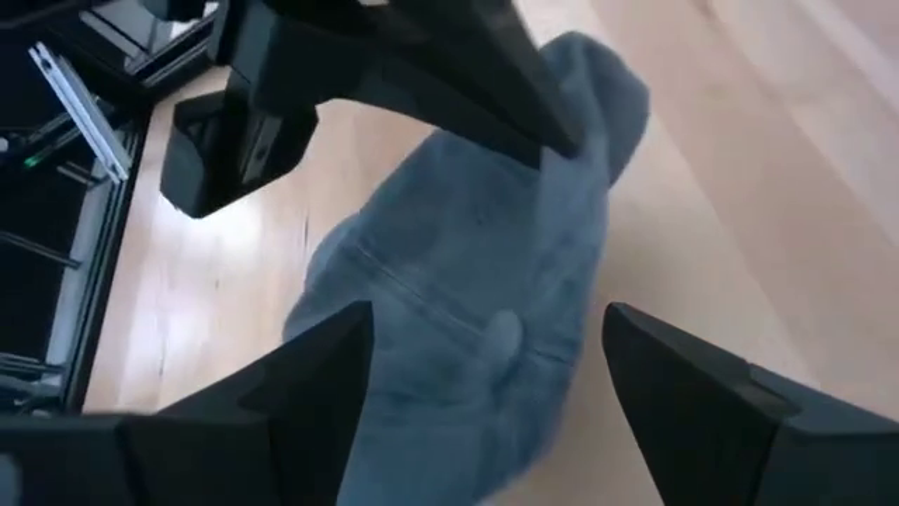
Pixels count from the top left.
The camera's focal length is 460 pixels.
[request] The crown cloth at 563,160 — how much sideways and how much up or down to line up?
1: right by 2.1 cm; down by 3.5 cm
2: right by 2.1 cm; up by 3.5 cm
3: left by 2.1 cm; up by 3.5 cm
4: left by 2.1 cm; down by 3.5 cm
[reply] 2
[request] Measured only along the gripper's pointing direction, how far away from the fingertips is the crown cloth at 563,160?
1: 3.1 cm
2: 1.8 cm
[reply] 1
